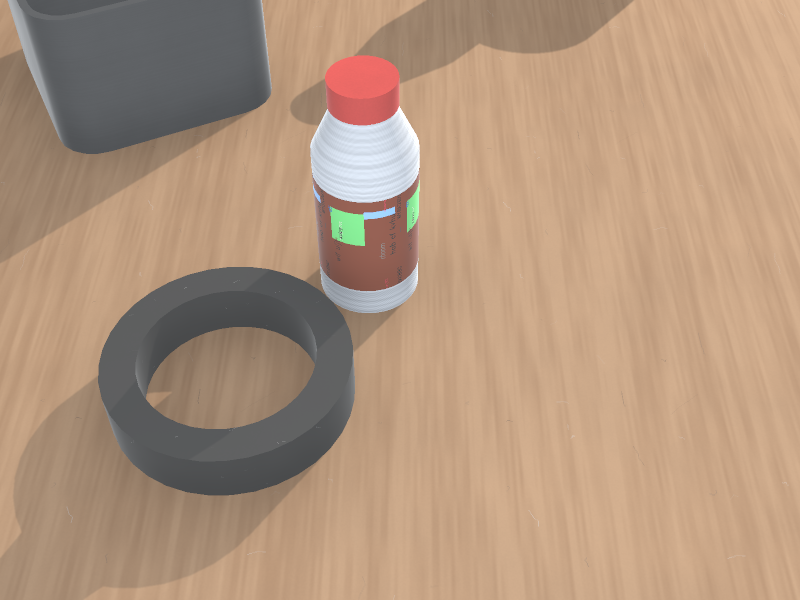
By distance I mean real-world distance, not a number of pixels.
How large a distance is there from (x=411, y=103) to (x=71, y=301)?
22.5cm

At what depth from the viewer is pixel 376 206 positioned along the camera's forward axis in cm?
44.2

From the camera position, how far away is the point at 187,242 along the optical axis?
1.719 feet

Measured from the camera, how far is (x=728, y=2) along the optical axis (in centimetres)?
67.5

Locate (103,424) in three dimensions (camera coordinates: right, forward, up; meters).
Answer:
(-0.127, 0.447, -0.053)

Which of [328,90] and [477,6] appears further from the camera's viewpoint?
[477,6]

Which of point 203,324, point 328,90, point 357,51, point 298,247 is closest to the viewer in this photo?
point 328,90

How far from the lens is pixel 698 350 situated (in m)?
0.47

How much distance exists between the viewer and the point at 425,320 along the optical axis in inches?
19.18

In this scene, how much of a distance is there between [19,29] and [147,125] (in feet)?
0.31

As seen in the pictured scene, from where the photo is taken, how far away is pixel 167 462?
1.349 feet

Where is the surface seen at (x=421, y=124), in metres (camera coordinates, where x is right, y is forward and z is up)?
(0.012, 0.589, 0.099)

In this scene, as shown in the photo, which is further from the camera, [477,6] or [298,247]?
[477,6]

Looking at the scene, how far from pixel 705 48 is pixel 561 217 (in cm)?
18.4

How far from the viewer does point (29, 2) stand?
623 mm

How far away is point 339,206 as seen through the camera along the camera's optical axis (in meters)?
0.45

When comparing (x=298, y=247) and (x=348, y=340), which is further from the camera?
(x=298, y=247)

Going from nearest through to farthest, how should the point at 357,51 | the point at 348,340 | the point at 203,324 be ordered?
1. the point at 348,340
2. the point at 203,324
3. the point at 357,51

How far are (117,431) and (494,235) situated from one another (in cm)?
21.0

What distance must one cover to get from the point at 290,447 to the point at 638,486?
5.57 inches

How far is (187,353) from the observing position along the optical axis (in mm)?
474

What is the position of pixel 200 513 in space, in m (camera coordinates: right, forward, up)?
(-0.079, 0.417, -0.085)

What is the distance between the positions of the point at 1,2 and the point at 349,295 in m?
0.36
